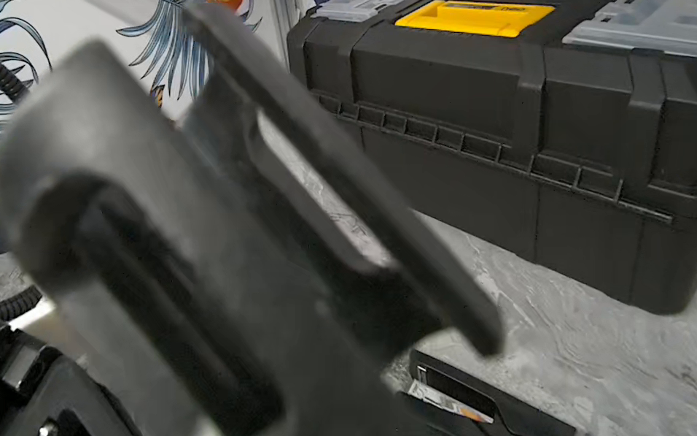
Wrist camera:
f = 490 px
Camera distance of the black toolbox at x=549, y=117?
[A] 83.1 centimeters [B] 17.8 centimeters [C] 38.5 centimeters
[C] 38.5 centimeters
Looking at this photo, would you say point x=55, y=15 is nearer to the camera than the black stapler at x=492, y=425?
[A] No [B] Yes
[A] No
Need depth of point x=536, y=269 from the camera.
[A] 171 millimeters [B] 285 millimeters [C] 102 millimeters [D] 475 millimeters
[D] 475 millimeters
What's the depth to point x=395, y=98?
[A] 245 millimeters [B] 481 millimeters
[B] 481 millimeters
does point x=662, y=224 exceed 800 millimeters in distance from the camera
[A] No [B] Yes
[A] No
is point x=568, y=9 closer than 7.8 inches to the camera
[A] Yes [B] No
[B] No
